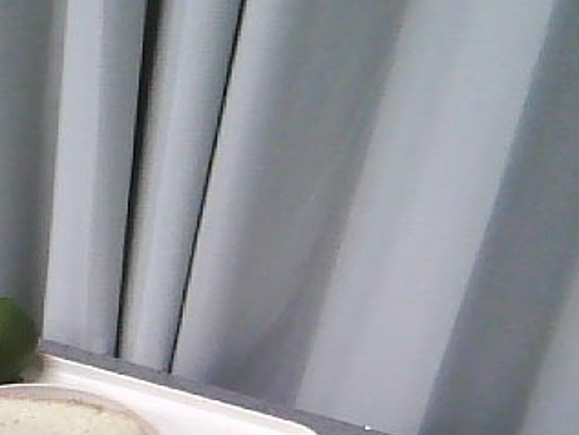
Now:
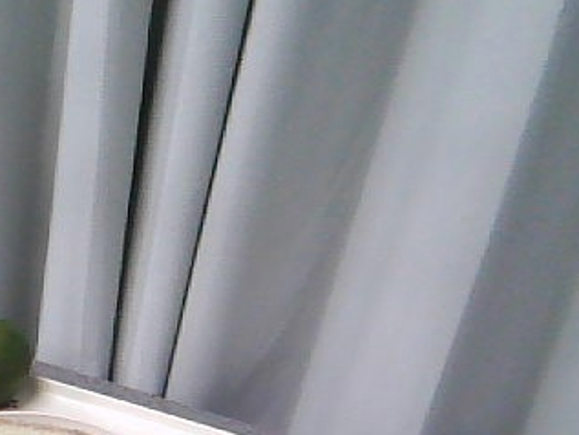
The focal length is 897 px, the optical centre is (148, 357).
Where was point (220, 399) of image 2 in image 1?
[225, 373]
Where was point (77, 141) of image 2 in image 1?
[78, 118]
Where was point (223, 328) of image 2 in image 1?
[228, 303]
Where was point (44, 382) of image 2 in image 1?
[50, 360]
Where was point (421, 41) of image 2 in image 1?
[421, 8]
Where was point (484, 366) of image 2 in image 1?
[490, 335]
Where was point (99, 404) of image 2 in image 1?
[106, 381]
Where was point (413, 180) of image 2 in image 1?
[416, 149]
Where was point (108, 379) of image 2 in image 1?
[114, 355]
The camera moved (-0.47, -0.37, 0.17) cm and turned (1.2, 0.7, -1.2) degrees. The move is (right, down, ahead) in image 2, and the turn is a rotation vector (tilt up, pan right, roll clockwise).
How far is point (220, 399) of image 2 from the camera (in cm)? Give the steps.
Match in image 1: (225, 373)
Lens distortion: small
With the camera's turn undone = (225, 373) rotated by (-1.2, -0.7, 1.2) degrees = (213, 393)
Shift in x = 213 - 220 = -7 px, too small to triangulate
Estimated depth ≈ 80.6 cm
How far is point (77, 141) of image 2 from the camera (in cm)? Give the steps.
Match in image 1: (78, 118)
Lens distortion: small
With the camera's turn undone = (78, 118) rotated by (-1.2, -0.7, 1.2) degrees = (72, 136)
Shift in x = 72 - 77 = -5 px, too small to triangulate
Estimated depth ≈ 73.3 cm
